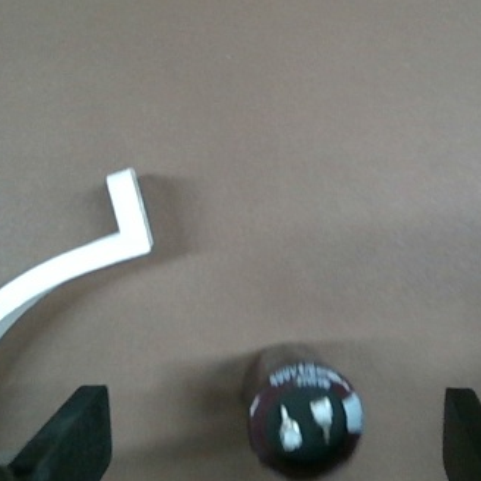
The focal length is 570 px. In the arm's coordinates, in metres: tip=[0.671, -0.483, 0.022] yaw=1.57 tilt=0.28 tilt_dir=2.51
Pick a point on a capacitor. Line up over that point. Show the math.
Capacitor: at (305, 408)
Where the gripper would land: (276, 420)
Offset right in the image ≈ 0.004 m
Offset up in the image ≈ 0.009 m
Image right, in the arm's axes = (cos(yaw), sin(yaw)) = (cos(1.57), sin(1.57)) = (0.001, 1.000)
Image up, in the arm's axes = (-sin(yaw), cos(yaw)) = (-1.000, 0.001)
Move = offset right × image right + offset up × image up = 0.004 × (0.001, 1.000) + 0.009 × (-1.000, 0.001) = (-0.009, 0.004) m
Target = tip + move = (0.671, -0.483) + (-0.009, 0.004) = (0.662, -0.479) m
Distance to move = √((-0.009)² + 0.004²) = 0.010 m
Lined up before moving (within 0.02 m)? 0.010 < 0.02, so yes
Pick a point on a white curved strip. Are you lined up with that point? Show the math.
White curved strip: at (2, 317)
Where the gripper would land: (276, 420)
Offset right in the image ≈ -0.077 m
Offset up in the image ≈ 0.031 m
Image right, in the arm's axes = (cos(yaw), sin(yaw)) = (cos(1.57), sin(1.57)) = (0.001, 1.000)
Image up, in the arm's axes = (-sin(yaw), cos(yaw)) = (-1.000, 0.001)
Move = offset right × image right + offset up × image up = -0.077 × (0.001, 1.000) + 0.031 × (-1.000, 0.001) = (-0.031, -0.077) m
Target = tip + move = (0.671, -0.483) + (-0.031, -0.077) = (0.640, -0.560) m
Distance to move = √((-0.031)² + (-0.077)²) = 0.083 m
Lined up (within 0.02 m)? 0.083 ≥ 0.02, so no
